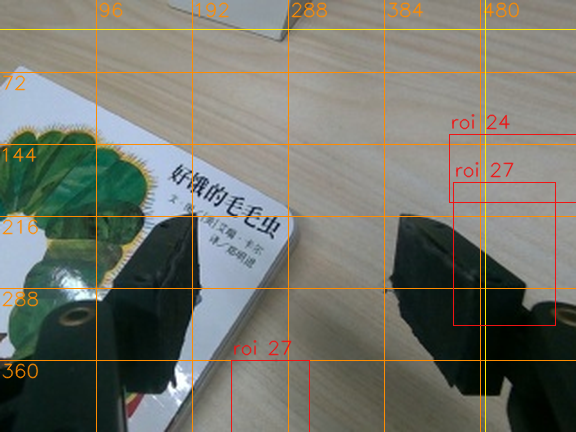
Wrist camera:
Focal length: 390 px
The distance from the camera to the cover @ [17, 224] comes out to 16.0 centimeters.
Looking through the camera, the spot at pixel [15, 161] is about 17.4 centimeters away.
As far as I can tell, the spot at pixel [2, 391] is 5.9 centimeters from the camera.
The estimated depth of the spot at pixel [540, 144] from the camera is 15.1 centimeters.
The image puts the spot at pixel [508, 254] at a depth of 13.8 centimeters.
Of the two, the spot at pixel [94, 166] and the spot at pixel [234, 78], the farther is the spot at pixel [234, 78].
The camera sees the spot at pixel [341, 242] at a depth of 15.0 centimeters.
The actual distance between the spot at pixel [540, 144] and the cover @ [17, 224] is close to 21.3 centimeters.
